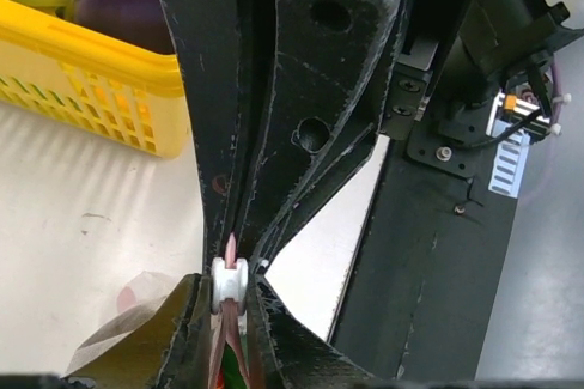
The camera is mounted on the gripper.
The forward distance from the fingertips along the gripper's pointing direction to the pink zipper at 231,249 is 1.1cm.
